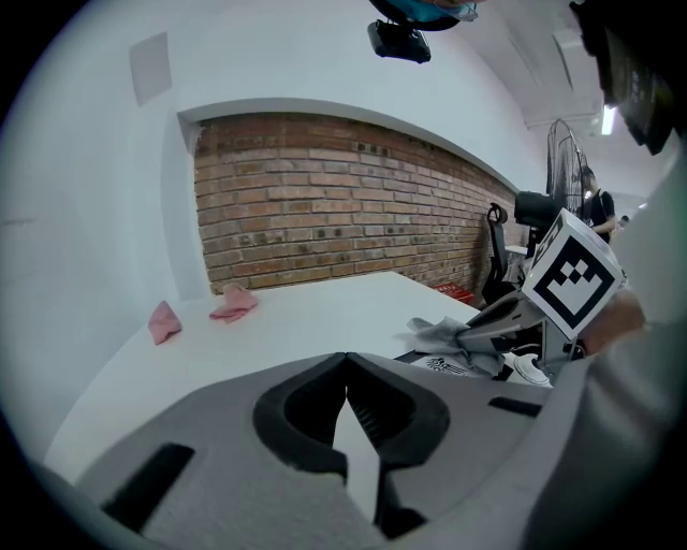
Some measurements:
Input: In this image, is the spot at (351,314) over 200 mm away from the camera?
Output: Yes
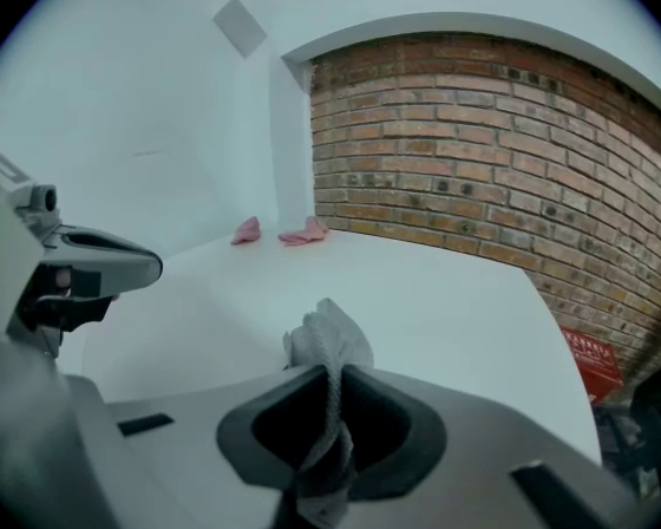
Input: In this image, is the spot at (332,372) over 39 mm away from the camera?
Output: Yes
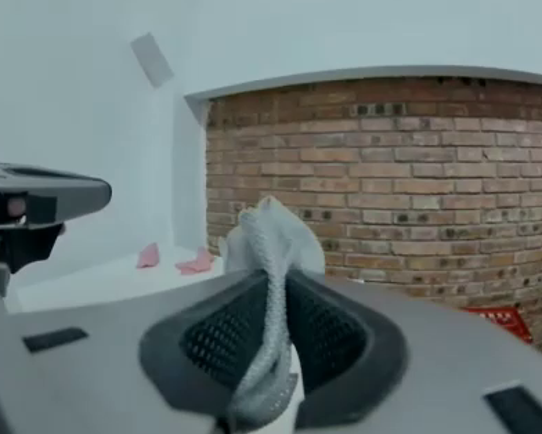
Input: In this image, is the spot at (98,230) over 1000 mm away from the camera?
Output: No
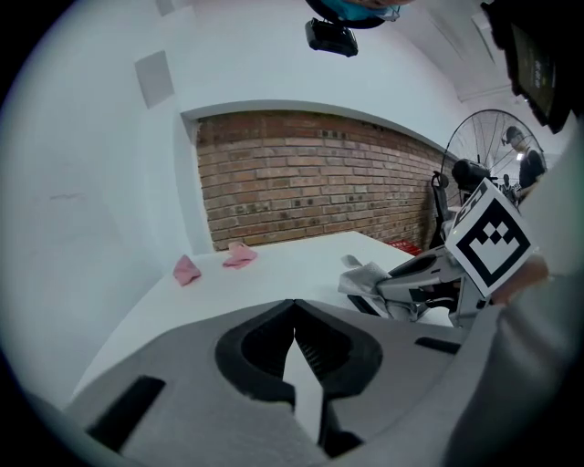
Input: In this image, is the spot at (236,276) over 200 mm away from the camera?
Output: Yes
